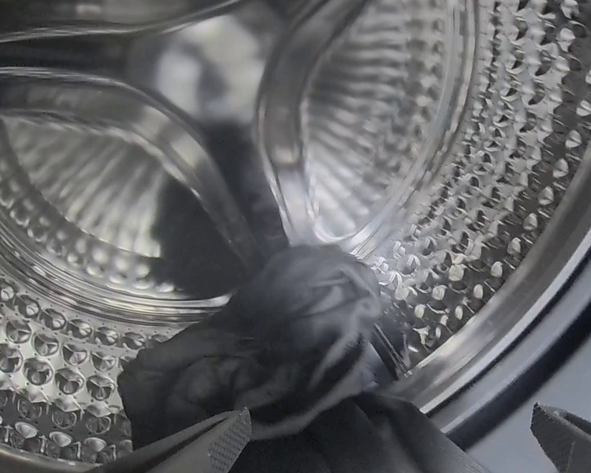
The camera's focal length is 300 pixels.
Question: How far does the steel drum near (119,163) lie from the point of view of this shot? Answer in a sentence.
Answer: The steel drum near (119,163) has a depth from the camera of 24.9 centimeters.

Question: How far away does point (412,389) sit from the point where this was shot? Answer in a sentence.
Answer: Point (412,389) appears at a camera distance of 14.5 centimeters.

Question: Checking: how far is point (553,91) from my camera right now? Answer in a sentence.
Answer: The camera is separated from point (553,91) by 17.2 centimeters.

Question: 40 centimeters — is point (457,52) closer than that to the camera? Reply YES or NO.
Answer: YES

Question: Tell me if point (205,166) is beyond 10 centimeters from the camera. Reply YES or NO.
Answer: YES

